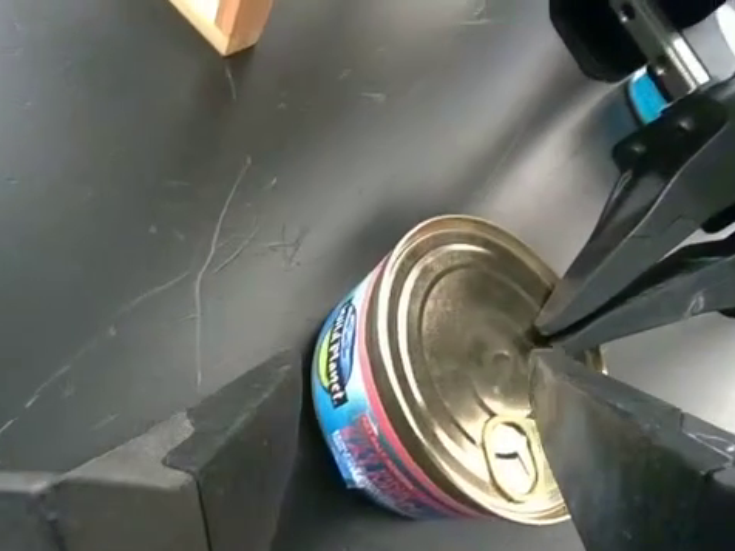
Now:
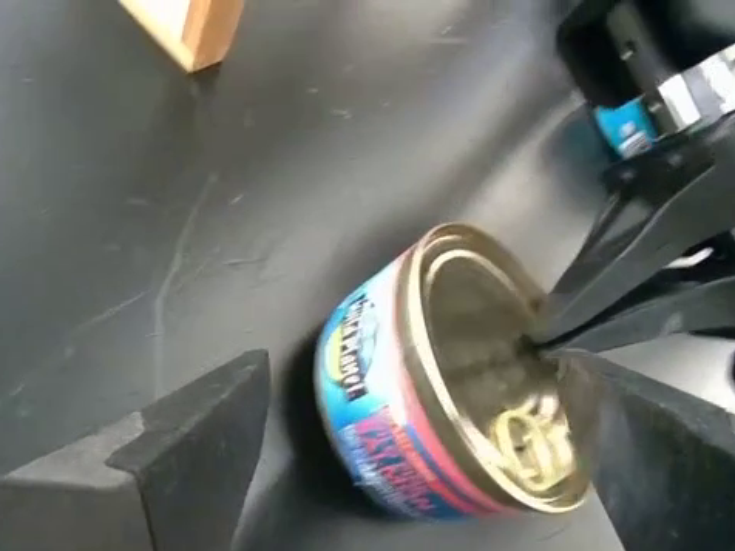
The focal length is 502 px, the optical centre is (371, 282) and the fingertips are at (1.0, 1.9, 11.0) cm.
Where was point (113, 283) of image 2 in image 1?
[153, 264]
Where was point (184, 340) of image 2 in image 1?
[221, 323]
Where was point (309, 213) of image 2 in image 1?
[341, 196]
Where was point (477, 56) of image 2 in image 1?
[509, 35]
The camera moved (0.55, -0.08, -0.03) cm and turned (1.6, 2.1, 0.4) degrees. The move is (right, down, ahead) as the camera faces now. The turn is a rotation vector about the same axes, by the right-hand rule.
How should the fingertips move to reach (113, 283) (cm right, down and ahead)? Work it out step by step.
Match in image 1: (153, 264)
Lens distortion: small
Corrected for the turn = (153, 264) rotated by (-1.6, -2.1, -0.4) degrees = (131, 279)
Parallax in x = 131 - 113 = 18 px
Pixels from centre = 131 - 371 = -240 px
Depth = (focal length × move right - pixels from centre × move ahead) / parallax = (502 × 0.55 - (-240) × (-0.03)) / 18 = (276.1 - 7.2) / 18 = 268.9 / 18 = 14.9 cm
Right of the camera = (x - centre x) × depth / focal length = (113 - 371) × 14.9 / 502 = -7.7 cm
Down from the camera = (y - centre y) × depth / focal length = (283 - 282) × 14.9 / 502 = 0.0 cm
From the fingertips = (right, down, depth) - fingertips = (-7.7, 0.0, 14.9) - (1.0, 1.9, 11.0) = (-8.7, -1.9, 3.9) cm
Would closing now pinch that exact spot? no
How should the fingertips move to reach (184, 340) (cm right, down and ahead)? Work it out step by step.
Match in image 1: (221, 323)
Lens distortion: small
Corrected for the turn = (221, 323) rotated by (-1.6, -2.1, -0.4) degrees = (201, 339)
Parallax in x = 201 - 184 = 17 px
Pixels from centre = 201 - 371 = -170 px
Depth = (focal length × move right - pixels from centre × move ahead) / parallax = (502 × 0.55 - (-170) × (-0.03)) / 17 = (276.1 - 5.1) / 17 = 271 / 17 = 15.9 cm
Right of the camera = (x - centre x) × depth / focal length = (184 - 371) × 15.9 / 502 = -5.9 cm
Down from the camera = (y - centre y) × depth / focal length = (340 - 282) × 15.9 / 502 = 1.8 cm
From the fingertips = (right, down, depth) - fingertips = (-5.9, 1.8, 15.9) - (1.0, 1.9, 11.0) = (-6.9, -0.1, 4.9) cm
Would closing now pinch that exact spot? no
